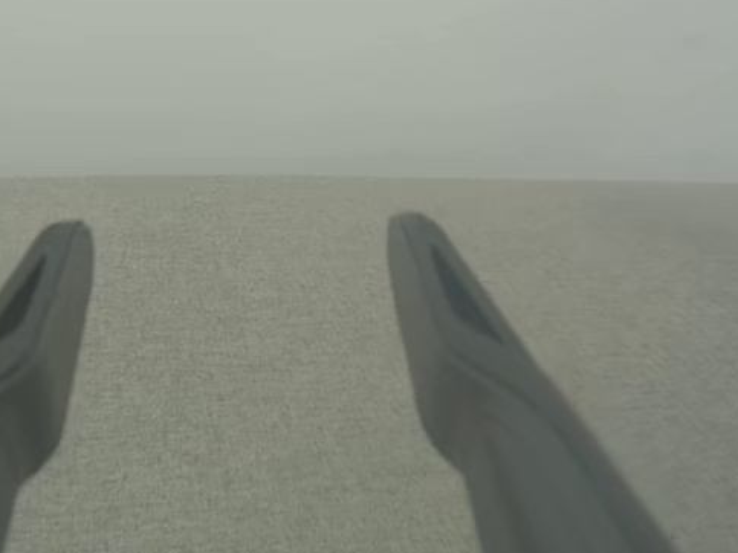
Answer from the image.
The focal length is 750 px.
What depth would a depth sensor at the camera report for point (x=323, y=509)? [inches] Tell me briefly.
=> Close to 10.6 inches.
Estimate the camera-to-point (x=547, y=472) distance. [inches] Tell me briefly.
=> That's 2.8 inches.
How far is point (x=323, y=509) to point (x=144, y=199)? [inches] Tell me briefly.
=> 9.7 inches or so.
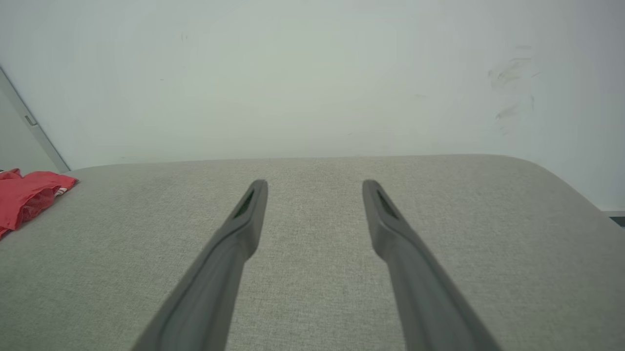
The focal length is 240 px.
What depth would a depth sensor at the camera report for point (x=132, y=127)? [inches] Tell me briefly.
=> Close to 28.1 inches.
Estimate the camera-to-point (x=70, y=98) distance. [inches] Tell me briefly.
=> That's 27.2 inches.
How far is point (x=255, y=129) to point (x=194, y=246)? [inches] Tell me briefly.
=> 16.8 inches or so.
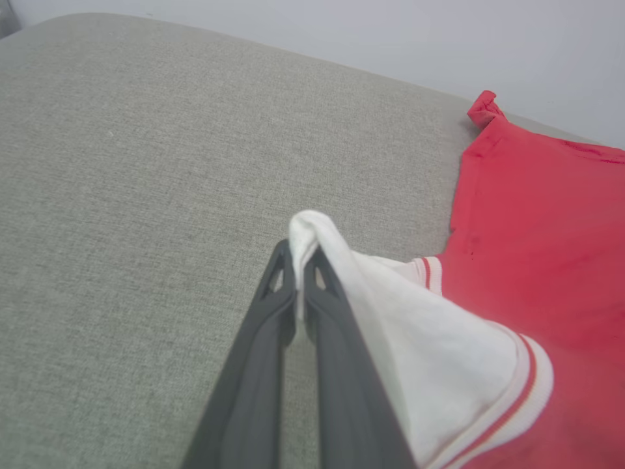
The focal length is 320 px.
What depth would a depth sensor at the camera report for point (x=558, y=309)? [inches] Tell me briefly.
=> Close to 8.3 inches.
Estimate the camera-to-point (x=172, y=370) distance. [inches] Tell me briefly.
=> That's 5.9 inches.
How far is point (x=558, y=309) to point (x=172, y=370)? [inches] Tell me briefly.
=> 9.4 inches or so.
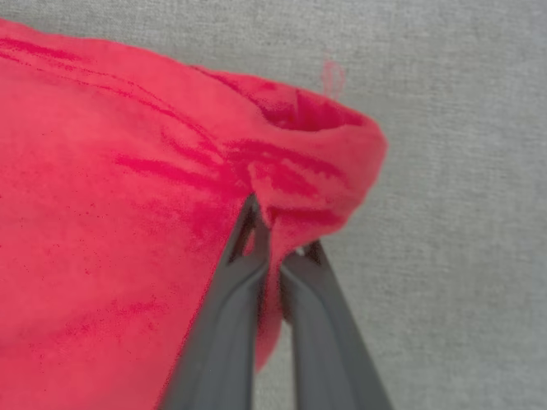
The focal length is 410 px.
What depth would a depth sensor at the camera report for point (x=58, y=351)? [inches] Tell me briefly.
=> Close to 6.6 inches.
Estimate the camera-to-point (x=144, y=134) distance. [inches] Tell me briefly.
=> That's 6.9 inches.
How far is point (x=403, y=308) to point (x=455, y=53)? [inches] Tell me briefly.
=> 5.0 inches or so.
